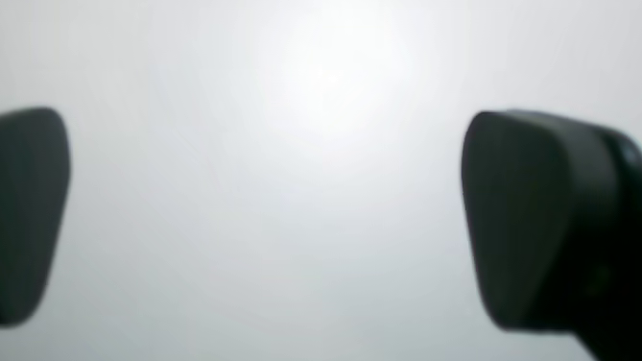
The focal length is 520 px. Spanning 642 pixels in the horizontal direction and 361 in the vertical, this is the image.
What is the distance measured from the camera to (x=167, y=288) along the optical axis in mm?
218

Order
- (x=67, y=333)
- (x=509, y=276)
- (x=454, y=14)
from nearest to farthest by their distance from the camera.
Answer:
(x=509, y=276)
(x=67, y=333)
(x=454, y=14)

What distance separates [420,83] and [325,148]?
0.203 feet

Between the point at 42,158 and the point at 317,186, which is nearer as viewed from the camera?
the point at 42,158

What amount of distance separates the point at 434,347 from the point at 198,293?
101mm

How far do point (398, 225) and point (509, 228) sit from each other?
0.161m

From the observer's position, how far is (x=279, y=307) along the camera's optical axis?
22.0 cm

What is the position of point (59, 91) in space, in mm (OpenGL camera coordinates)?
(-128, 43, -243)

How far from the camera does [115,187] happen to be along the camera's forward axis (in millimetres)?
230

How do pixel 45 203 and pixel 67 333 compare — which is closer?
pixel 45 203

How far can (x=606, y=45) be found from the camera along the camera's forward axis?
0.951ft

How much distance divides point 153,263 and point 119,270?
14 millimetres

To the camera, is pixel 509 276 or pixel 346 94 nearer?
pixel 509 276

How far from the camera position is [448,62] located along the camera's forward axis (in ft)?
0.903

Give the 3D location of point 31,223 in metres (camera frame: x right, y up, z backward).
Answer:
(-0.046, -0.007, -0.079)

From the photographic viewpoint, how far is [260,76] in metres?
0.260

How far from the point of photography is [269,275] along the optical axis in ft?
0.738

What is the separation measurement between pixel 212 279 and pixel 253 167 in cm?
5.5

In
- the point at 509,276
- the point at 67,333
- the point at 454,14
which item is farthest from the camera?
the point at 454,14

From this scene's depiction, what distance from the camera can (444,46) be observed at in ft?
0.916

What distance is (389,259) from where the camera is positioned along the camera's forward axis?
234 millimetres

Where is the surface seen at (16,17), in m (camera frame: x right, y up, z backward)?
(-0.158, 0.084, -0.255)

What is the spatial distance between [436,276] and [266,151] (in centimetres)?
9.5
